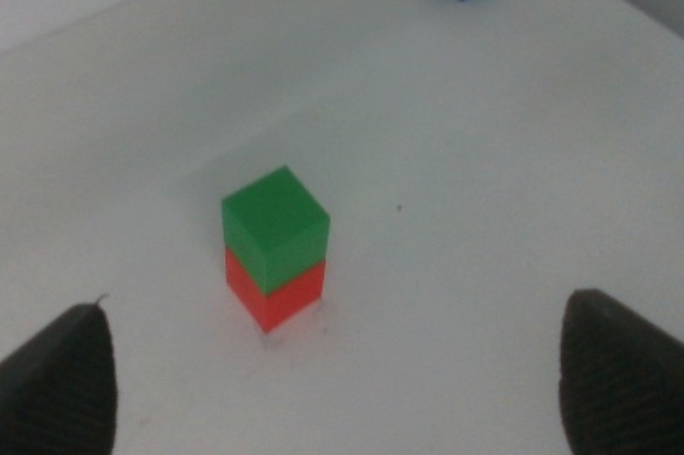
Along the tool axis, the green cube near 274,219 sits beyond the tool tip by 0.309 m.
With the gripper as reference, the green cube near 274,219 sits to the left.
